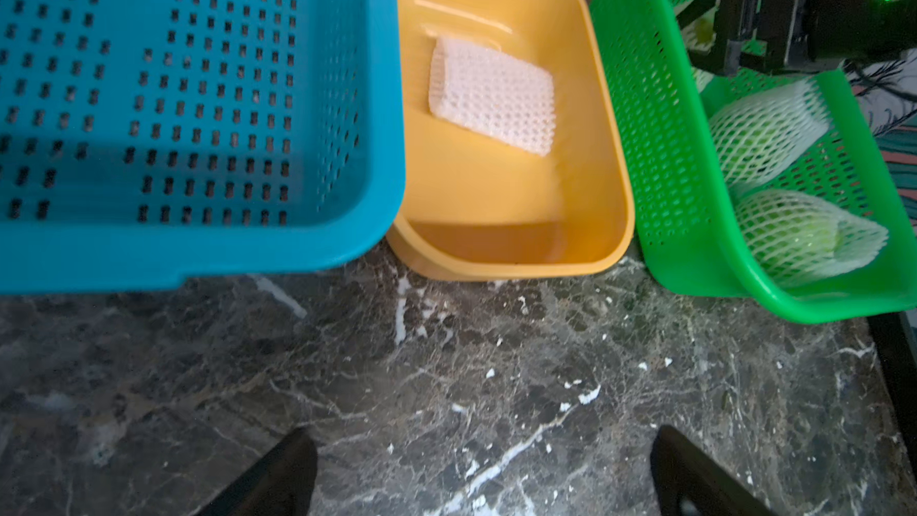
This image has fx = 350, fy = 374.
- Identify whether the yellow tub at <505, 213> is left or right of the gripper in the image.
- Right.
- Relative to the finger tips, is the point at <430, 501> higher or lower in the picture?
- Lower.
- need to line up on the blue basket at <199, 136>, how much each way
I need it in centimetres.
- Left 16.2 centimetres and up 5.2 centimetres.
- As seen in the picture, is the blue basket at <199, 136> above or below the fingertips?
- Above.
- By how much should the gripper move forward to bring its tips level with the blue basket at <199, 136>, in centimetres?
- 14.3 centimetres.
